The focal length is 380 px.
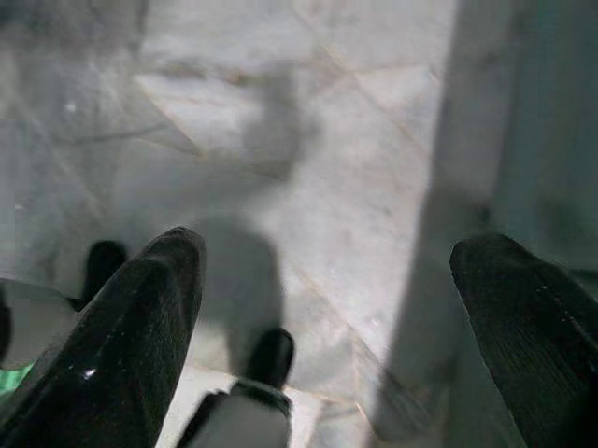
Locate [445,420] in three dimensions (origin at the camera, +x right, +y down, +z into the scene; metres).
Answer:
(0.250, 0.342, 0.659)

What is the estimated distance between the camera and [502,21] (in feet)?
2.362

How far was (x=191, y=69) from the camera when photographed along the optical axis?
2.282ft

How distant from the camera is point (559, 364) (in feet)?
0.205

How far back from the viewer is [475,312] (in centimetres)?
9.2

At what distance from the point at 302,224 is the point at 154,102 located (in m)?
0.349

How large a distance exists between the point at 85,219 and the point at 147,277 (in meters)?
0.705

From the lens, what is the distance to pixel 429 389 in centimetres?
66.3

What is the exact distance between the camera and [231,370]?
66.4 cm

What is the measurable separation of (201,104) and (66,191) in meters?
0.288

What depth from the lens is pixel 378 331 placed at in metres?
0.667

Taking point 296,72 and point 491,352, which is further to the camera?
point 296,72

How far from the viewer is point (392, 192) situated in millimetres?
683

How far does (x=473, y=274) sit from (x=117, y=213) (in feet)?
2.279

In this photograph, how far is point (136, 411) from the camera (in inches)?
2.52

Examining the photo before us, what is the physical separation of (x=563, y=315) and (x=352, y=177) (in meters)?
0.631

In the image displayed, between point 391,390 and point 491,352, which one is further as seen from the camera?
point 391,390

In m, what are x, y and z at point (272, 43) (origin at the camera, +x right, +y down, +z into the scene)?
(-0.050, -0.327, 0.697)

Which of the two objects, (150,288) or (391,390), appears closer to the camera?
(150,288)

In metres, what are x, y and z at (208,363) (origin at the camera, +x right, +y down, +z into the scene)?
(-0.158, 0.246, 0.664)

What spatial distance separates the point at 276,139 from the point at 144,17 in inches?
13.30
